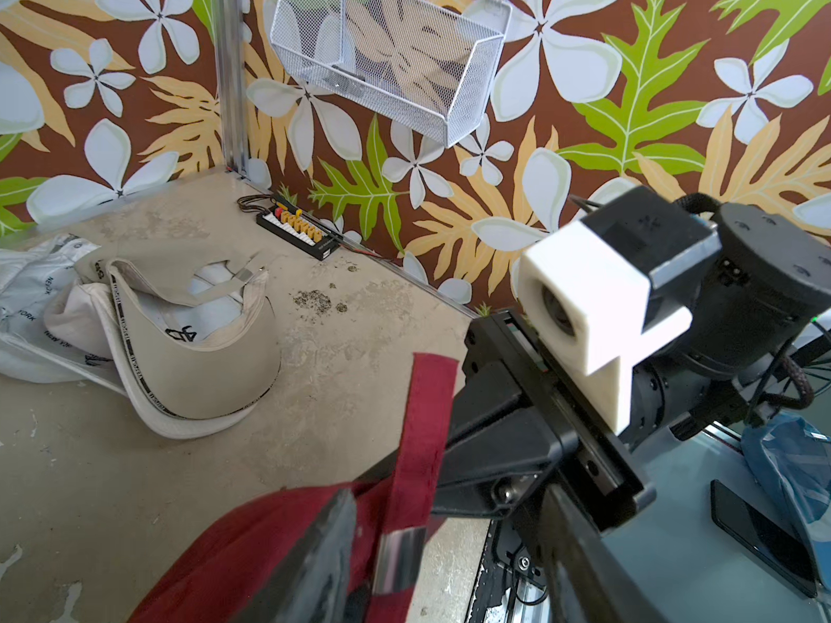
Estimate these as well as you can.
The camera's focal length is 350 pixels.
If you scatter-plot the objects' pixel coordinates on matplotlib's default y-up axes without inverting them, which of the loose red strap at <426, 426> or the buckle at <397, 556> is plotted lower?
The loose red strap.
Scanning the photo bottom row first and moving up, which gets encountered earlier, the buckle at <397, 556> or the loose red strap at <426, 426>?
The buckle.
